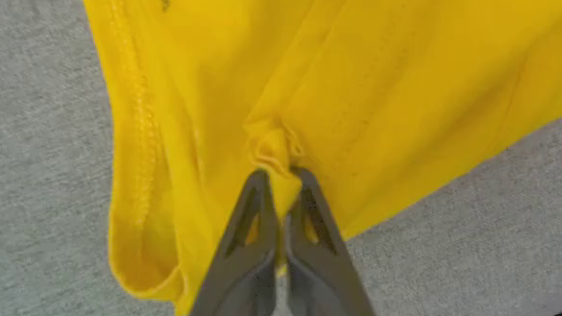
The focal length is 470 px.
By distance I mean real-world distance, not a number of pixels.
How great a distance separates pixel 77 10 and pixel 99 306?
0.078 metres

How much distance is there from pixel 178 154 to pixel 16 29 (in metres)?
0.054

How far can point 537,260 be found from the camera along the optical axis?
144mm

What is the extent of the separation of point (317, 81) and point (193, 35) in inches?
1.20

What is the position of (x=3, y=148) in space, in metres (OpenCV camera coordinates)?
(-0.071, -0.003, 0.123)

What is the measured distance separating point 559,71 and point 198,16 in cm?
9.7

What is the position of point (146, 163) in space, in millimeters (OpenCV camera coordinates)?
(-33, 1, 118)

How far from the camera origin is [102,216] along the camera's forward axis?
0.127 meters

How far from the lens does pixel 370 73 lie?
11.0cm

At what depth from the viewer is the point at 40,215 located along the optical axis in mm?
126

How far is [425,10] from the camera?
0.360 feet

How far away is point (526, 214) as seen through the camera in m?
0.141

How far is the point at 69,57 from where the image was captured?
0.121 m

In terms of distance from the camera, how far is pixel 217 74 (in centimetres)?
10.9

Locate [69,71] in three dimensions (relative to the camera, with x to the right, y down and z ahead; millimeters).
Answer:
(-54, -22, 122)

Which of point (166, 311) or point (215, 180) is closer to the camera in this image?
point (215, 180)

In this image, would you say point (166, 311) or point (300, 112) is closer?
point (300, 112)

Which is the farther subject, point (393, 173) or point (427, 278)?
point (427, 278)

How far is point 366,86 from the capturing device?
11.0cm

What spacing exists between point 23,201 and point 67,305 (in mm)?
30

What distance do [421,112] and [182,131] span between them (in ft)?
0.186
